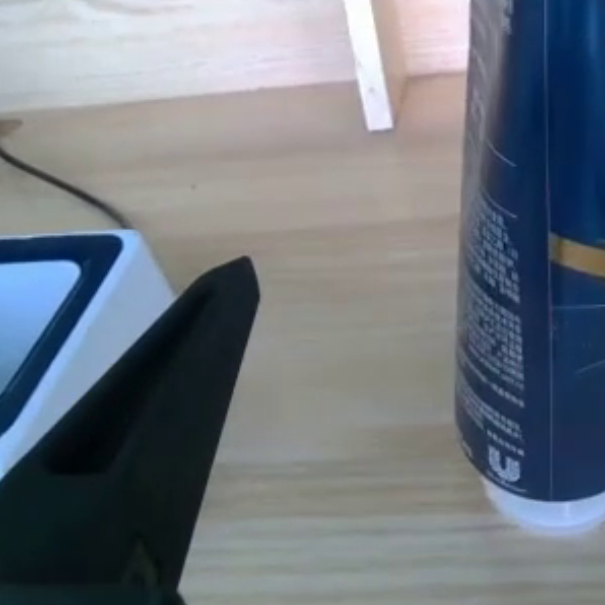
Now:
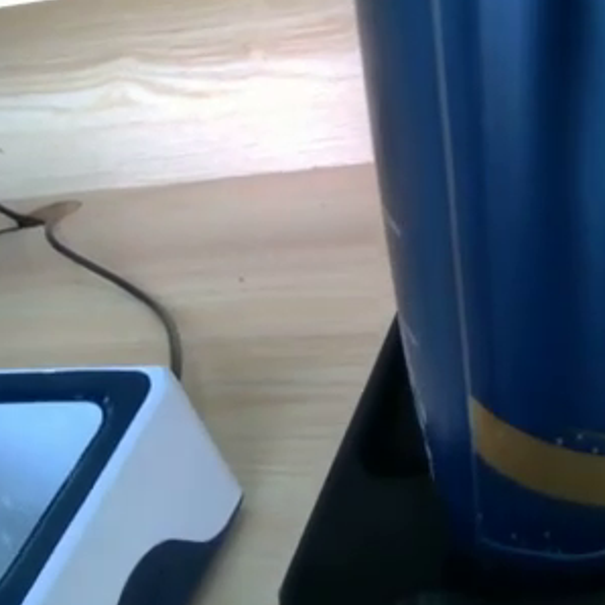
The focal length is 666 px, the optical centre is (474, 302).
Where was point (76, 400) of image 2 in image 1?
[53, 260]
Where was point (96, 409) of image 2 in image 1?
[73, 265]
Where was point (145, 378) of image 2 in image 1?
[118, 240]
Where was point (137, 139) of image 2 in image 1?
[79, 56]
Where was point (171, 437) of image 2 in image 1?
[143, 292]
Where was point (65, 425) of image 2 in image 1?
[44, 279]
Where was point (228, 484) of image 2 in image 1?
hidden
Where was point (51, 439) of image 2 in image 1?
[30, 292]
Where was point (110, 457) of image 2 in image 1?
[91, 299]
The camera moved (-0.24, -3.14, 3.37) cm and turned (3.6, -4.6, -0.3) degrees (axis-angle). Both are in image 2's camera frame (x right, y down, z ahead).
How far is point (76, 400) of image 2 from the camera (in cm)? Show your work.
In image 1: (53, 260)
Lens distortion: small
Without the rotation = (53, 260) rotated by (-3.6, 4.6, 0.3) degrees = (125, 301)
Parallax in y = 301 − 400 = -99 px
Pixels from centre = 301 − 302 = -1 px
Depth = (focal length × move down − pixels from centre × move ahead) ÷ parallax = (666 × (-3.14) − (-1) × 3.37) ÷ (-99) = (-2091.24 − (-3.37)) ÷ (-99) = -2087.87 ÷ (-99) = 21.1 cm
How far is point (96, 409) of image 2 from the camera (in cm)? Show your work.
In image 1: (73, 265)
Lens distortion: small
Without the rotation = (73, 265) rotated by (-3.6, 4.6, 0.3) degrees = (143, 306)
Parallax in y = 306 − 409 = -103 px
Pixels from centre = 306 − 302 = 4 px
Depth = (focal length × move down − pixels from centre × move ahead) ÷ parallax = (666 × (-3.14) − 4 × 3.37) ÷ (-103) = (-2091.24 − 13.48) ÷ (-103) = -2104.72 ÷ (-103) = 20.4 cm
